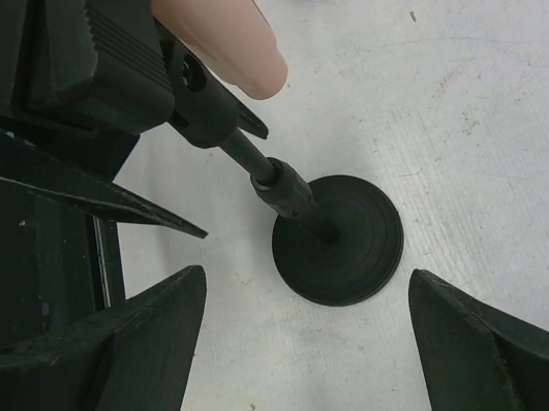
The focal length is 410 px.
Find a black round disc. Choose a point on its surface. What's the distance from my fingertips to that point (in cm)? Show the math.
Where the fingertips would meet: at (306, 279), depth ≈ 14.9 cm
Black round disc: at (335, 275), depth ≈ 32.6 cm
Forward = object depth - fingertip depth = 32.6 - 14.9 = 17.7 cm
Right of the fingertips ≈ 2.0 cm
Down from the fingertips ≈ 1.9 cm
Total distance = sqrt(forward^2 + right^2 + down^2) = sqrt(17.7^2 + 2.0^2 + 1.9^2) = 17.9 cm
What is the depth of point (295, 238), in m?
0.343
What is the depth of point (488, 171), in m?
0.322
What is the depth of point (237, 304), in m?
0.354
